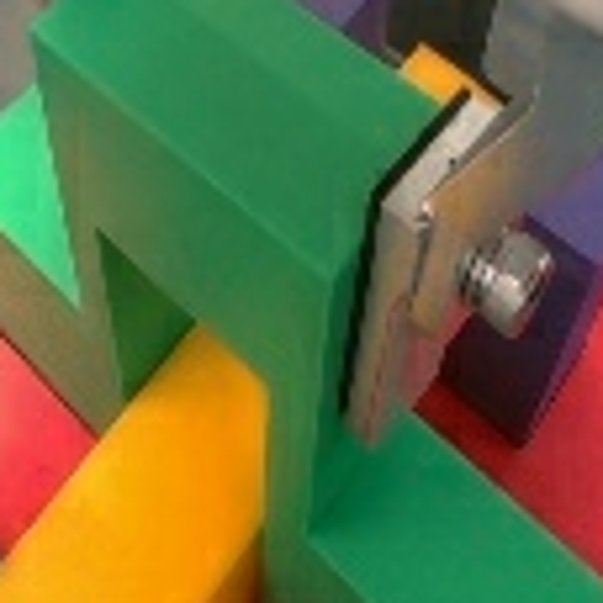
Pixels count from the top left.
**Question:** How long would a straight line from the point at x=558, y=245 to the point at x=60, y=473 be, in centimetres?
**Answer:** 12.1cm

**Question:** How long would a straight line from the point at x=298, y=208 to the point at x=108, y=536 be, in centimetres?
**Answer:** 7.4cm

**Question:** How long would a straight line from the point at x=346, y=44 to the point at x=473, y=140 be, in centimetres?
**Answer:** 2.8cm

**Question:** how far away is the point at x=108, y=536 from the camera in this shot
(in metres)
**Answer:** 0.161m

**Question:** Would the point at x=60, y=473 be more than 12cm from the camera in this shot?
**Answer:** Yes

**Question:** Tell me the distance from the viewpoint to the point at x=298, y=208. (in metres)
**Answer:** 0.118m

